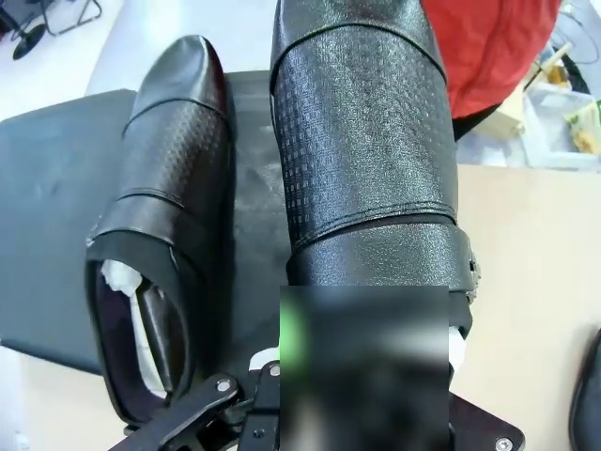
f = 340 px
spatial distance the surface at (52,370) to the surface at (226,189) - 334 millimeters
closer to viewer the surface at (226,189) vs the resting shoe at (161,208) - The resting shoe at (161,208)
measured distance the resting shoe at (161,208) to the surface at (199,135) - 58 millimeters
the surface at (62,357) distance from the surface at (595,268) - 604 millimeters
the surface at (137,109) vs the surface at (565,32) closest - The surface at (137,109)
